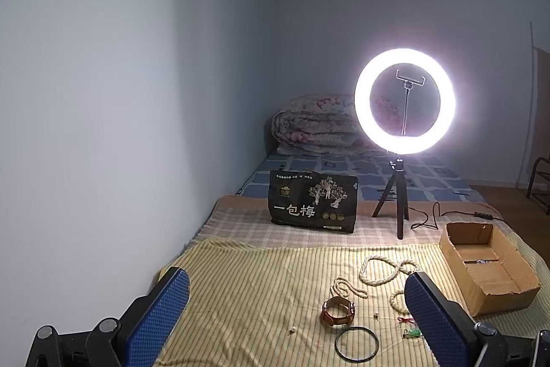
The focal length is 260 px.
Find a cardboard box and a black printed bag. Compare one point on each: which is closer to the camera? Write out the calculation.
Cardboard box: at (496, 280), depth ≈ 43.1 cm
Black printed bag: at (311, 200), depth ≈ 68.1 cm
Comparison: 43.1 < 68.1
Closer: cardboard box
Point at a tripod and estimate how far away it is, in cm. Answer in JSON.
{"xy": [397, 179], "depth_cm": 64.5}
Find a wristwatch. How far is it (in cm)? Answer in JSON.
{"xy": [343, 303], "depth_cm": 44.2}
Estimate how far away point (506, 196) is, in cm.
163.6
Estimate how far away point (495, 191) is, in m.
1.727
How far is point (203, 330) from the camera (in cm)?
38.5
